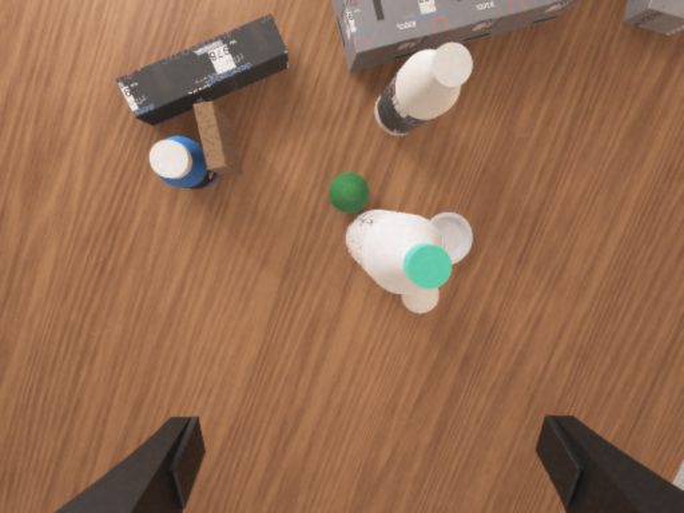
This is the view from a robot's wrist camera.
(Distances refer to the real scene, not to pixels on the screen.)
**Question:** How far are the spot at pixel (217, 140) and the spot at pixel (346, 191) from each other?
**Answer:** 133 mm

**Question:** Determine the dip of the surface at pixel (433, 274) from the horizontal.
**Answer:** 0°

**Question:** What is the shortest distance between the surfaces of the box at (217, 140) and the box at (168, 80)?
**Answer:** 25 mm

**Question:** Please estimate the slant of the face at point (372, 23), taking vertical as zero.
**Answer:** 90°

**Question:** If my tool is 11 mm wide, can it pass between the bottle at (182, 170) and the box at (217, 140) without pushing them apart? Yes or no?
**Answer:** no

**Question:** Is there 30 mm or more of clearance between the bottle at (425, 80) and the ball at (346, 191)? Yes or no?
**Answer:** yes

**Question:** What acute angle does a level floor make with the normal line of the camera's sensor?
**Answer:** 79°

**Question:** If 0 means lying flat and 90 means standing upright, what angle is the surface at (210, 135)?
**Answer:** 0°

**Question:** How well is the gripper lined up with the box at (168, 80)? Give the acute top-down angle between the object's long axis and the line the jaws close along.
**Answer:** 24°

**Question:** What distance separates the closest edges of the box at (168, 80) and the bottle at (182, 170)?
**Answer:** 33 mm

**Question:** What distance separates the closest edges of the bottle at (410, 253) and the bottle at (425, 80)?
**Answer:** 83 mm

